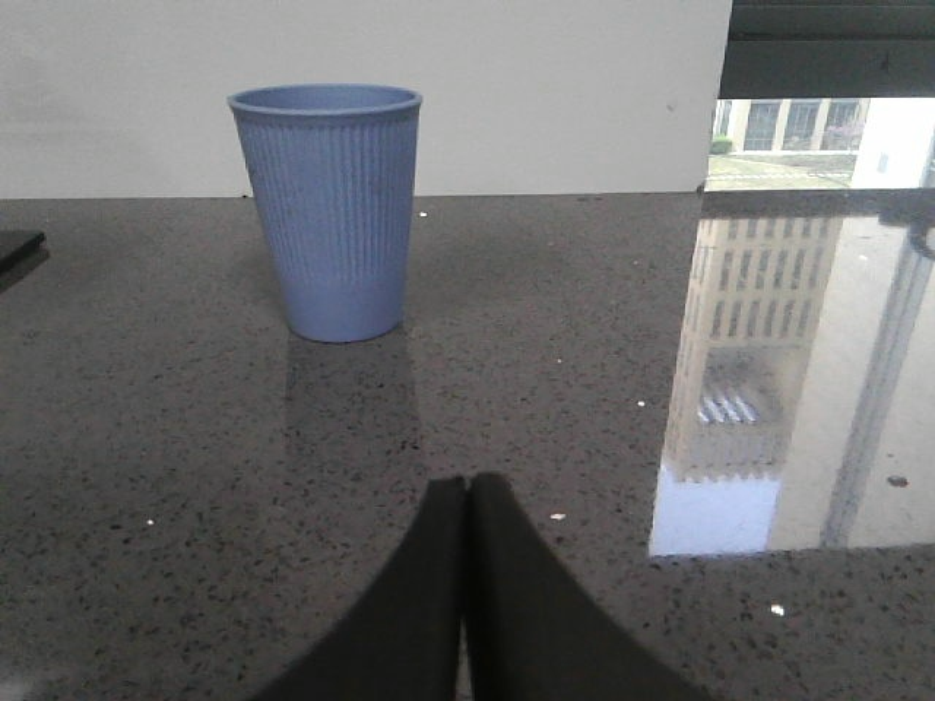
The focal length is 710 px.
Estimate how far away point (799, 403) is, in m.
0.293
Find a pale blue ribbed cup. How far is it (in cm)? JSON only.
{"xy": [329, 146], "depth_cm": 28.3}
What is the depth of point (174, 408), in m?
0.284
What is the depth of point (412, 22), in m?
0.507
